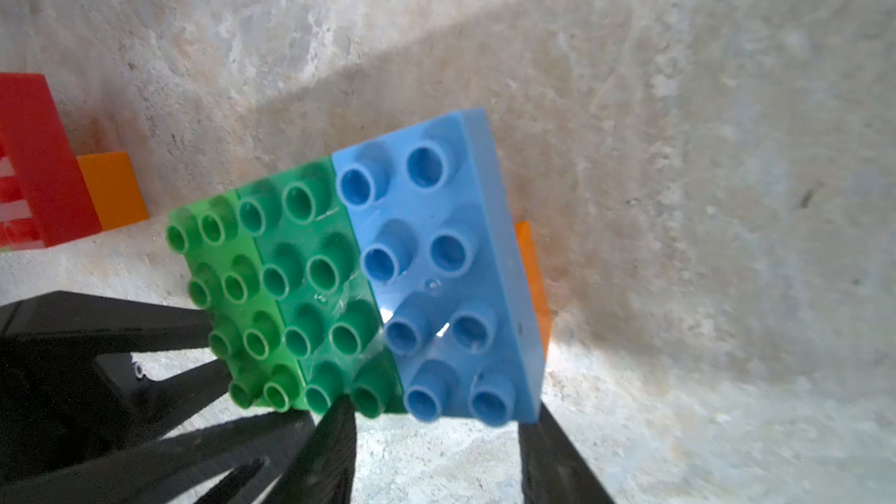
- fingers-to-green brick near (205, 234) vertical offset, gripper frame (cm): up: 3
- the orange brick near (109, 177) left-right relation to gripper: left
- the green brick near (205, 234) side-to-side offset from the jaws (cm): left: 7
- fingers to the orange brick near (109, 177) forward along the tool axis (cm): 9
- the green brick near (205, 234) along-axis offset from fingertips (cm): 3
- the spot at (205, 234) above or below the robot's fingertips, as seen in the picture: above
